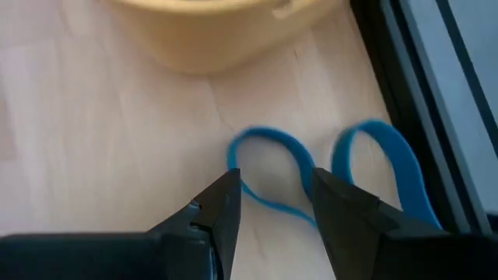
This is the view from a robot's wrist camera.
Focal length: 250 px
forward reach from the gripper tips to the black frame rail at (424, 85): 4.9 centimeters
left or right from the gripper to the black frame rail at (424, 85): Right
